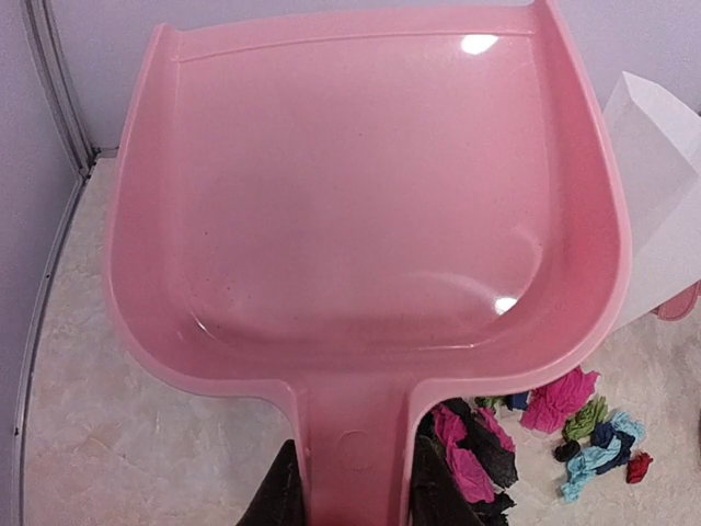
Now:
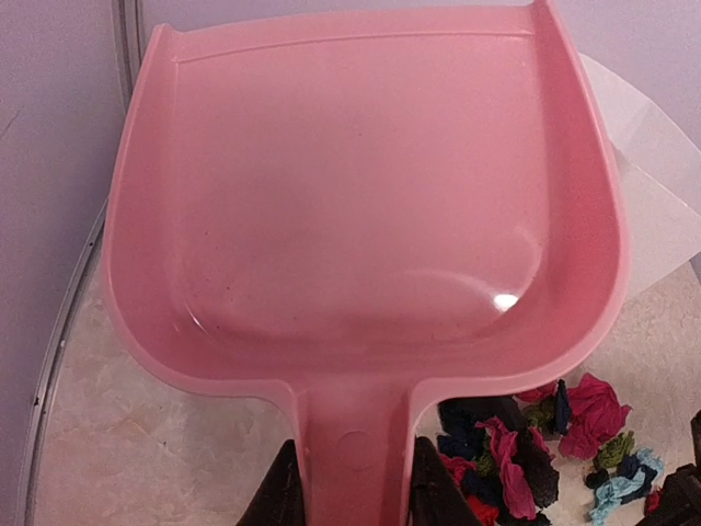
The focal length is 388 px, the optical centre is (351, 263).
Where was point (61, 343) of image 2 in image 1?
[31, 373]
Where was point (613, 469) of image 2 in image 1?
[585, 439]
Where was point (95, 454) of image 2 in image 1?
[67, 473]
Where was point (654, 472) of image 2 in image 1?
[631, 438]
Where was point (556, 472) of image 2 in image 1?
[511, 452]
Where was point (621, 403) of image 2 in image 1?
[586, 371]
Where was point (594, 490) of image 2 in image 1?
[565, 463]
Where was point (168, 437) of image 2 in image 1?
[126, 450]
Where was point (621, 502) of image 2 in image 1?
[596, 473]
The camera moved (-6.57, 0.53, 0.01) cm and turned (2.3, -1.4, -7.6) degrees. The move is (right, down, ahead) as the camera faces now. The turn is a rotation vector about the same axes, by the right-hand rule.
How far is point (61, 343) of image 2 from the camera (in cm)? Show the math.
Match in image 1: (31, 373)
Lens distortion: too large to triangulate
Depth by eye ≈ 32.8 cm
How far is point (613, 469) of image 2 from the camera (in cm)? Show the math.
Match in image 1: (585, 439)
Lens distortion: too large to triangulate
Depth by eye ≈ 35.4 cm
